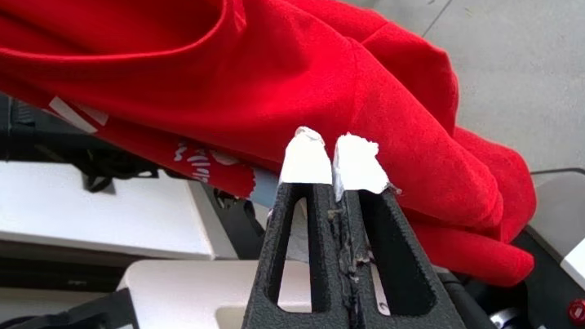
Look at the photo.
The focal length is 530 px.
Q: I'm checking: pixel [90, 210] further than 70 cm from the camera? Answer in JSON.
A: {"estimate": true}
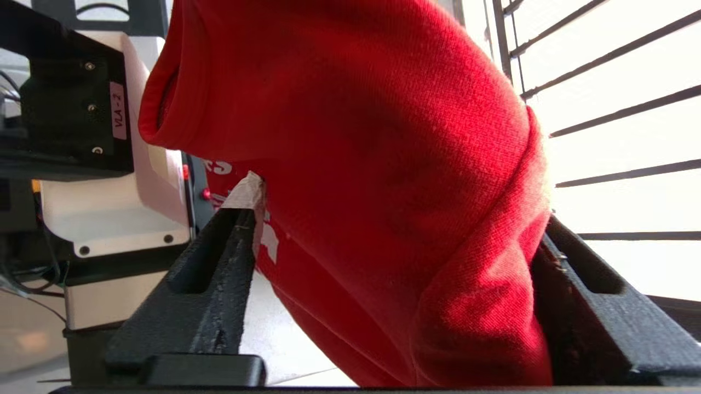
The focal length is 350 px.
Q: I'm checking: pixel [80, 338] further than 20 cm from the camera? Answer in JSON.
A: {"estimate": true}
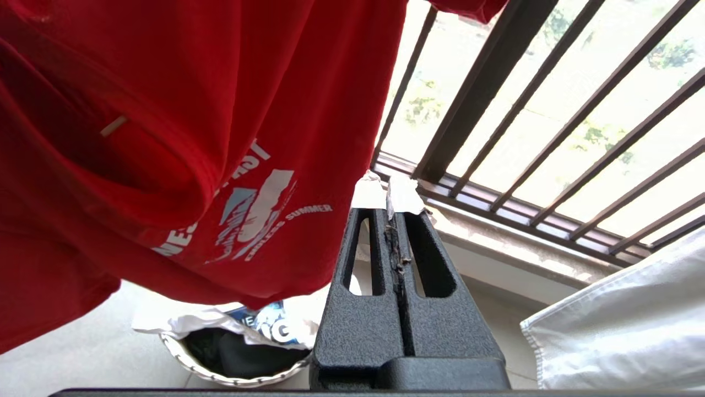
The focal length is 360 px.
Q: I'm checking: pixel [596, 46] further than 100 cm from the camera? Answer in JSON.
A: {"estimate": false}
